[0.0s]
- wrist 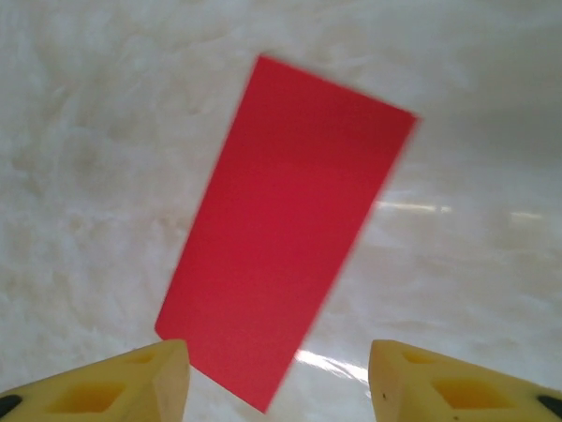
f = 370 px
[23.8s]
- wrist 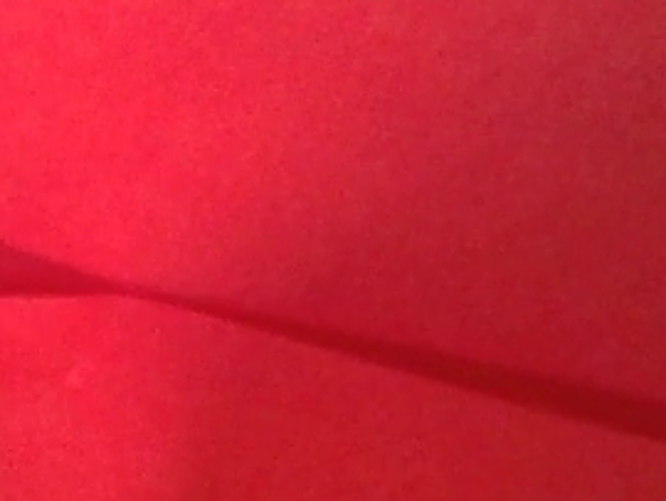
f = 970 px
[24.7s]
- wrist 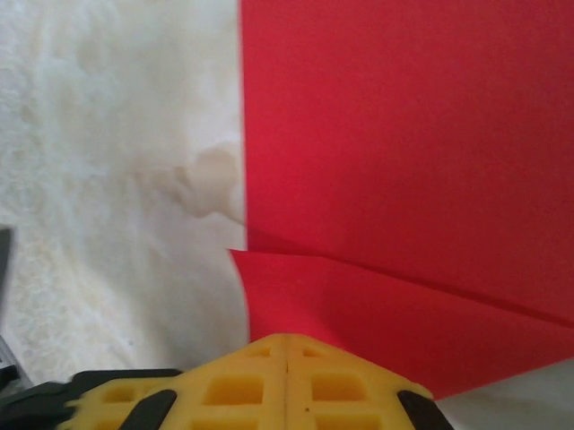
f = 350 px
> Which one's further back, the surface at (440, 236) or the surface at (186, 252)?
The surface at (186, 252).
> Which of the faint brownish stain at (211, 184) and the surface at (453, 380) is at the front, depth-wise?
The surface at (453, 380).
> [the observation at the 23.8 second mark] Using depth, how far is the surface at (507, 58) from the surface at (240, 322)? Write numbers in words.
One inch.
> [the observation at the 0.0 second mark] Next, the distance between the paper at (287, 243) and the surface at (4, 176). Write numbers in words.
Eleven inches.
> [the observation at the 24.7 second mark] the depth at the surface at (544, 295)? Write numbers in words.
Three inches.
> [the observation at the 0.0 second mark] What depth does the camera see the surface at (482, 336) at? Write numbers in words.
Seven inches.
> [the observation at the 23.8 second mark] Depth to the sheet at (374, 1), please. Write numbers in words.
Three inches.
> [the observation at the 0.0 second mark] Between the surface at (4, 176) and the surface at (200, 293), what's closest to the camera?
The surface at (200, 293).
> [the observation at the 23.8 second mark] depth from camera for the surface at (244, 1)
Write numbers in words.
Three inches.
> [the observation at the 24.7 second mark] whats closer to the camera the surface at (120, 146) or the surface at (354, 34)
The surface at (354, 34).
